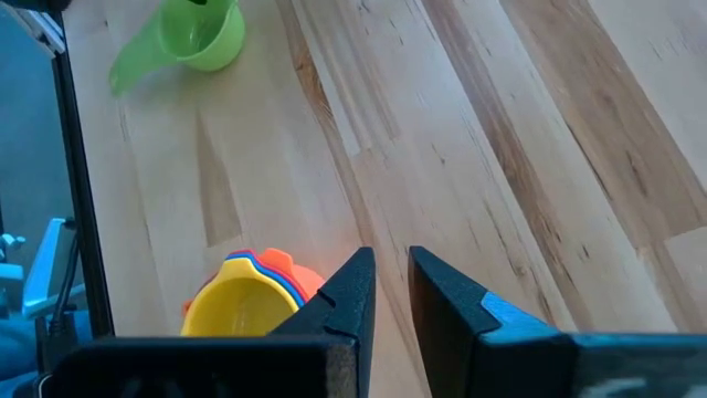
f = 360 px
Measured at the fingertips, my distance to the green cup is 28.4 cm.
